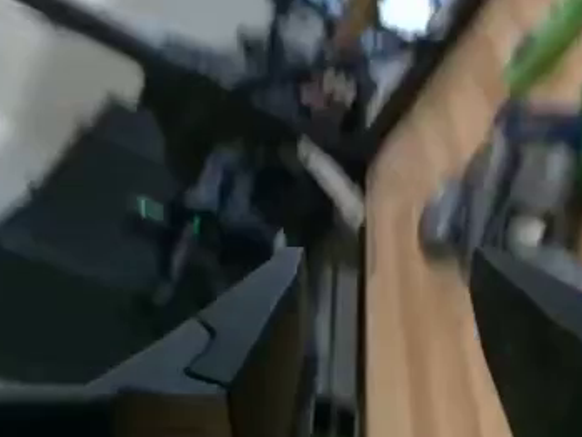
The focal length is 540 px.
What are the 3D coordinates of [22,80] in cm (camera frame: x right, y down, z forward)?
(-158.9, -82.6, 337.6)

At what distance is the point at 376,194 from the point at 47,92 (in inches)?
126.12

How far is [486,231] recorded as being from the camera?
385 mm

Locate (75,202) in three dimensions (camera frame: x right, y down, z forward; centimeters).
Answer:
(-107.7, -8.6, 288.2)

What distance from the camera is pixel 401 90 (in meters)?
0.754

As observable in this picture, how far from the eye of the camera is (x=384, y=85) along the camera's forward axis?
0.784 m

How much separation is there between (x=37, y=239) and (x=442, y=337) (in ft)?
8.340

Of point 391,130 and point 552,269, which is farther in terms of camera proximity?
point 391,130

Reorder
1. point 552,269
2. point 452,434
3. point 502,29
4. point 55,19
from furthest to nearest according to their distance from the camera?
point 55,19 > point 502,29 > point 452,434 > point 552,269

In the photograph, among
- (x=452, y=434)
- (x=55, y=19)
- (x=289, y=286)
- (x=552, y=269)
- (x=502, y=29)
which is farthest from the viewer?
(x=55, y=19)

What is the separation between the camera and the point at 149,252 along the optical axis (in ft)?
2.873

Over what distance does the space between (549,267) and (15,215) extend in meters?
2.769

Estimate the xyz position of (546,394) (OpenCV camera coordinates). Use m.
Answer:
(0.036, 0.025, 0.075)

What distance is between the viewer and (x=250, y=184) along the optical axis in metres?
1.019

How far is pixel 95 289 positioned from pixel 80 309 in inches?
4.93

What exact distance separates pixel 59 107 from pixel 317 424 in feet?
11.249

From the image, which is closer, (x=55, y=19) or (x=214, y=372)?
(x=214, y=372)

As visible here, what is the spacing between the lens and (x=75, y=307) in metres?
2.479

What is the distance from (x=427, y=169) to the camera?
1.968 feet

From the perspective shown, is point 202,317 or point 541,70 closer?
point 202,317

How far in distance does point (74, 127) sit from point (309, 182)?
2.918 meters

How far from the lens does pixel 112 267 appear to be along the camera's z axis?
8.805 ft

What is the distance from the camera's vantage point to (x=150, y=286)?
2.718 feet
